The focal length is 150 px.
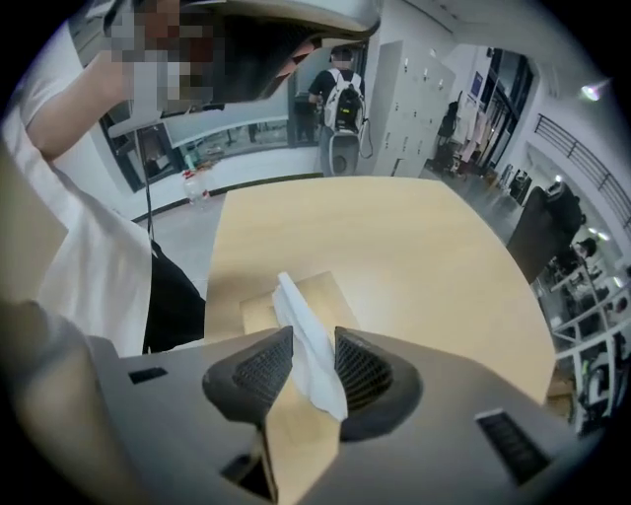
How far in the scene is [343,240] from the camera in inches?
13.07

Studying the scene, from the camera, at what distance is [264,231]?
0.339 meters

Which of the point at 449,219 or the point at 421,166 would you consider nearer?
the point at 449,219

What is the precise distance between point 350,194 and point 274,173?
191.0cm

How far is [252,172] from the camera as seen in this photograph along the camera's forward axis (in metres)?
1.834

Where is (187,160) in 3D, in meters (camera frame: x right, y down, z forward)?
(-1.558, -1.168, 1.313)

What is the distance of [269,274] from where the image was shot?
277 millimetres

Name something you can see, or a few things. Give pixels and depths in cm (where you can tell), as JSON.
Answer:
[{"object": "box", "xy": [258, 312], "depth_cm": 23.2}, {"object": "tissue", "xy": [301, 330]}]

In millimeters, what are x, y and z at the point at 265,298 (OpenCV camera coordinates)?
(-85, 75, 247)

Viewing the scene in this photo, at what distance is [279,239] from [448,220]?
55.5 cm

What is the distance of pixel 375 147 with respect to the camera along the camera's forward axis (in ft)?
4.815

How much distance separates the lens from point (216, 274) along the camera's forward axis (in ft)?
0.888

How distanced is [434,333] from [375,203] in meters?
0.368

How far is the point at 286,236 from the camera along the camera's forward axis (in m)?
0.332

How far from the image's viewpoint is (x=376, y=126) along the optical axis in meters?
1.323

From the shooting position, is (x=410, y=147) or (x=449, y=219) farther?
(x=410, y=147)

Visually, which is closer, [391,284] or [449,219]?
[391,284]

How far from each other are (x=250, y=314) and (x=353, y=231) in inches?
11.01
